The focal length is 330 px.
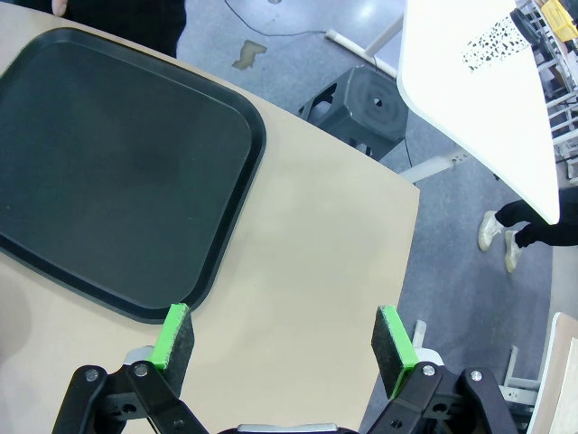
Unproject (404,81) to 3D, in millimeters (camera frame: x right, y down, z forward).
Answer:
(192, -242, 490)

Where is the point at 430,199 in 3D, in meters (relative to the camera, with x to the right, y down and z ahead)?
(0.741, -0.140, 1.611)

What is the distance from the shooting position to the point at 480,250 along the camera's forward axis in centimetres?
171.4

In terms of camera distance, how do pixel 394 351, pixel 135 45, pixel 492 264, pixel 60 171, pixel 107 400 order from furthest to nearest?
pixel 492 264
pixel 135 45
pixel 60 171
pixel 394 351
pixel 107 400

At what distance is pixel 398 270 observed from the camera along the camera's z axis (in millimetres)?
416

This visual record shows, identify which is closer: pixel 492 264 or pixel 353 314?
pixel 353 314

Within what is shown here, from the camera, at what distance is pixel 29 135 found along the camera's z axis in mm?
268

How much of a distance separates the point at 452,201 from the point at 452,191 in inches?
2.36

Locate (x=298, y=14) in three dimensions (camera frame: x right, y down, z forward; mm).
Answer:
(47, -1137, 1505)

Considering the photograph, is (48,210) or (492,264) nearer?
(48,210)

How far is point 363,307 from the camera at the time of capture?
0.39 meters

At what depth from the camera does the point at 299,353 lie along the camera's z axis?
1.144 feet

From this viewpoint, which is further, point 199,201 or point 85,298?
point 199,201

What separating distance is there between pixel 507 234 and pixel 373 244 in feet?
6.40

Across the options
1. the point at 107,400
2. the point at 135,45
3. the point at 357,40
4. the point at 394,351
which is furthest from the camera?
the point at 357,40

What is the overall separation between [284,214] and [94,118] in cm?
24.4

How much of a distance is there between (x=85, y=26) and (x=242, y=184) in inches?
12.11

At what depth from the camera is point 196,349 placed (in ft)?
1.02

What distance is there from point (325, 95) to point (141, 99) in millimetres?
1041

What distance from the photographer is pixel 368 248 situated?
403mm

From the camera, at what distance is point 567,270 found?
2271 mm

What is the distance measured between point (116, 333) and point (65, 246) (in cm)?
10.1

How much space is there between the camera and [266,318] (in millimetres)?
342
